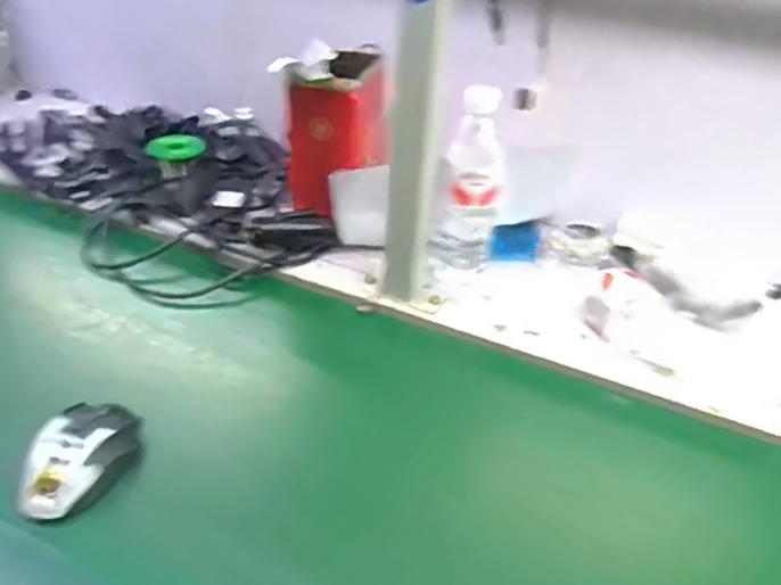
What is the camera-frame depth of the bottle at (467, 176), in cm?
82.2
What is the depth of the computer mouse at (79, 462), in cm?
62.0
